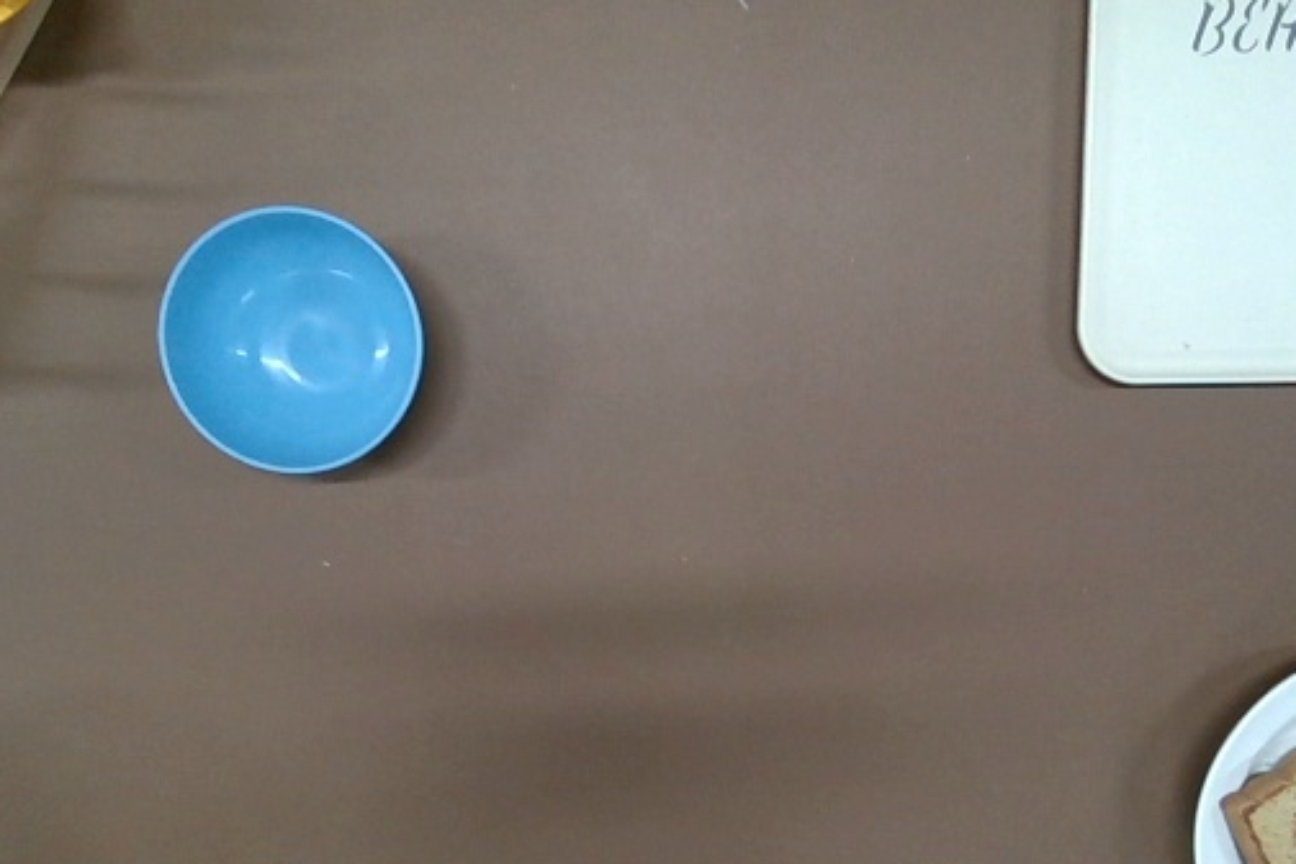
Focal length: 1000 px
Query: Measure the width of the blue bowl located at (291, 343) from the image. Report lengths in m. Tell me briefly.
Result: Roughly 0.135 metres.
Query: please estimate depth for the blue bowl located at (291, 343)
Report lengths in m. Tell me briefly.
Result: Looks like 0.541 metres.
